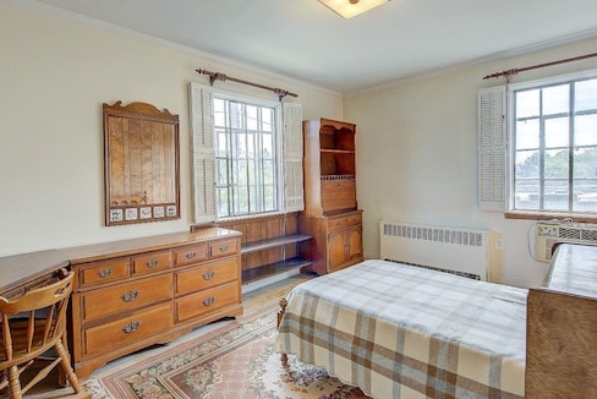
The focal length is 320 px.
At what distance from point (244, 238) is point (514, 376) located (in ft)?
9.24

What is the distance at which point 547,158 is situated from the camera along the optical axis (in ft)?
11.8

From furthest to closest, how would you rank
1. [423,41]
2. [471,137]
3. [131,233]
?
[471,137], [423,41], [131,233]

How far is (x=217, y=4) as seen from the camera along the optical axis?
2280 mm

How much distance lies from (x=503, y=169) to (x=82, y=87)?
14.0 feet

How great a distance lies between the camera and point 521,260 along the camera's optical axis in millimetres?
3686

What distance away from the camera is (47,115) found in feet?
7.14

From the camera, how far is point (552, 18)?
2852 millimetres

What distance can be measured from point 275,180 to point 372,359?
2.64 m

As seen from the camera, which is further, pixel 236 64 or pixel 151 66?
pixel 236 64

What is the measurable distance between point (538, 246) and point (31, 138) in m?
4.72

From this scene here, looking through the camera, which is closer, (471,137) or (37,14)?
(37,14)

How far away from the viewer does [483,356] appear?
149 cm

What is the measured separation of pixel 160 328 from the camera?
2410 millimetres

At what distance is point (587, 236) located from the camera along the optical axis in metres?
3.28

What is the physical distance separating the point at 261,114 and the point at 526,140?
9.84 feet

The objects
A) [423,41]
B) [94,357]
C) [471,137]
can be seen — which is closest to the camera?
[94,357]

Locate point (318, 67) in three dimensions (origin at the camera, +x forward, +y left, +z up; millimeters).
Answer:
(3783, -219, 1586)

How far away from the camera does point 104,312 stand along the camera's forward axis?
2.10 m

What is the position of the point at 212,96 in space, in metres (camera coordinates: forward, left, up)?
(3.22, 0.93, 1.09)

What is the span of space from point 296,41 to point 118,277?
257cm

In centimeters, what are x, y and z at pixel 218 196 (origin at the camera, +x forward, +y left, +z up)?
(346, 92, 4)
